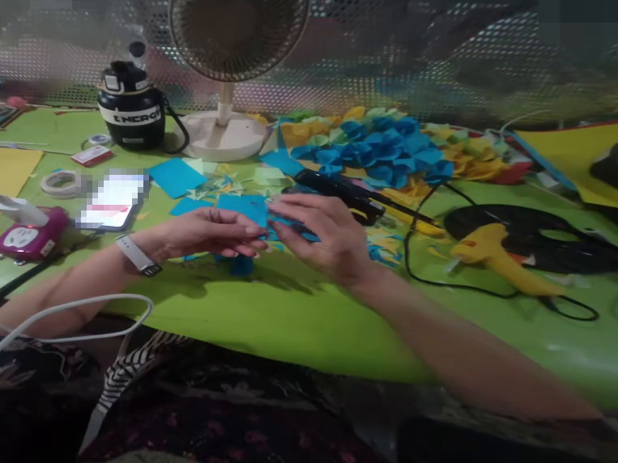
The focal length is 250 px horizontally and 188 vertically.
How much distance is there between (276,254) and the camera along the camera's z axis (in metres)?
0.367

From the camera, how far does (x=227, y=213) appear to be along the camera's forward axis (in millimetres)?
274

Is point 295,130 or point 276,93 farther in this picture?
point 276,93

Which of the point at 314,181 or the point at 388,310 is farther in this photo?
the point at 314,181

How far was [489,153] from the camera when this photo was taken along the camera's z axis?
624 mm

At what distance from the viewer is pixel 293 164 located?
514 millimetres

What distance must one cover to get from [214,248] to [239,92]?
0.644m

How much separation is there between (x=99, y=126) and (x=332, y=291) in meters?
0.632

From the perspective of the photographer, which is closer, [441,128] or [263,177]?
[263,177]

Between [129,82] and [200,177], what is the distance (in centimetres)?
22.1

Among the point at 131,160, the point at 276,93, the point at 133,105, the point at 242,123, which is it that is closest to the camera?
the point at 133,105

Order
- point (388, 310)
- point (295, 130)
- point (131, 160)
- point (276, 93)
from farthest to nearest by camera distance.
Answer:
point (276, 93)
point (295, 130)
point (131, 160)
point (388, 310)

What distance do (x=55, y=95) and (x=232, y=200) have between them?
638 millimetres

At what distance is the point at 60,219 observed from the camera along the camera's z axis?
0.253m

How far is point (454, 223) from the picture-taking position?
1.728ft

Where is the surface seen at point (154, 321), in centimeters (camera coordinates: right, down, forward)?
(-16.4, 13.9, 24.9)

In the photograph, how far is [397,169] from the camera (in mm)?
524

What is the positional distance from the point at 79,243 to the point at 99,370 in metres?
0.208

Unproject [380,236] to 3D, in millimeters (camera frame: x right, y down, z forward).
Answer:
(95, 10, 454)

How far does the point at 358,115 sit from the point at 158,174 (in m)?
0.446

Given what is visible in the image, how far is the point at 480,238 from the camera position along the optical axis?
0.471 m

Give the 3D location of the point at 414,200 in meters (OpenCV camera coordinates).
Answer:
(0.161, -0.071, 0.537)

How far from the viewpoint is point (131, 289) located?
0.256 metres
